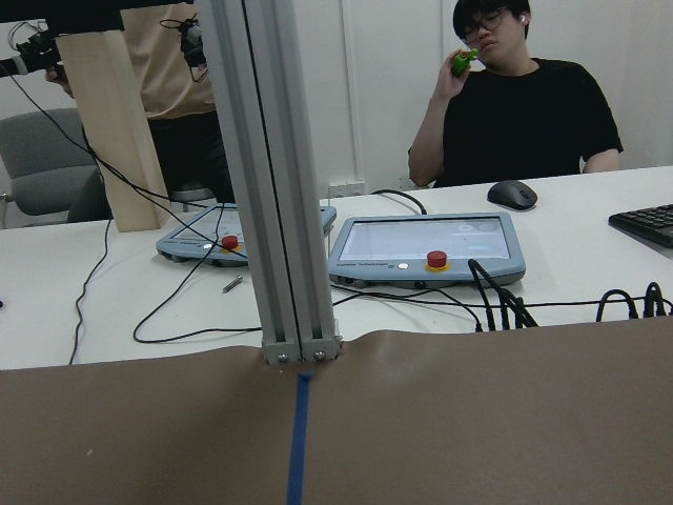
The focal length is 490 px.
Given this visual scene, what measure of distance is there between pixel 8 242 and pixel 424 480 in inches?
43.60

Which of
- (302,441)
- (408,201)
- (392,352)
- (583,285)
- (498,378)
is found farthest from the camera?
(408,201)

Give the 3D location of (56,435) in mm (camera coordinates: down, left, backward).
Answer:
(148, 225, -388)

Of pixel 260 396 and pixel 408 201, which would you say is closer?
pixel 260 396

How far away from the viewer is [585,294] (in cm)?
68.1

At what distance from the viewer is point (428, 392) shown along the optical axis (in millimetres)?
389

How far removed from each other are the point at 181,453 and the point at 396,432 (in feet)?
0.53

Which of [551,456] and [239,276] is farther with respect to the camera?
[239,276]

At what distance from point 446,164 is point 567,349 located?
1114mm

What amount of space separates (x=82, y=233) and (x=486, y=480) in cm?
103.6

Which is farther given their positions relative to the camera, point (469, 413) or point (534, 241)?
point (534, 241)

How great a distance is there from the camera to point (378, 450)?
1.128 feet

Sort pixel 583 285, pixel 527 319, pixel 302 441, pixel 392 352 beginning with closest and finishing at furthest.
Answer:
pixel 302 441
pixel 392 352
pixel 527 319
pixel 583 285

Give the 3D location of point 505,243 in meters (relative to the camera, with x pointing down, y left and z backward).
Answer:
(-0.011, -0.266, -0.767)

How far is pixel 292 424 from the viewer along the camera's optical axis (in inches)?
14.70

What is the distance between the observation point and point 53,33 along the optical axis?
89.7 centimetres

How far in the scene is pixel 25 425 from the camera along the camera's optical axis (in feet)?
1.32

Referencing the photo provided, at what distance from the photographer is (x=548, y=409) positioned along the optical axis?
36.2 cm

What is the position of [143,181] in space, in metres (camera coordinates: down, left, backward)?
(-0.146, 0.406, -1.021)

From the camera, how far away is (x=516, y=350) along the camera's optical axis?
42.5 cm

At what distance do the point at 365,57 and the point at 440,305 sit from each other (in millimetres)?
1741

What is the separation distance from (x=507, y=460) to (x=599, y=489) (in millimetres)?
56

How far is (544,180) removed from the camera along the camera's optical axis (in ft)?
3.61
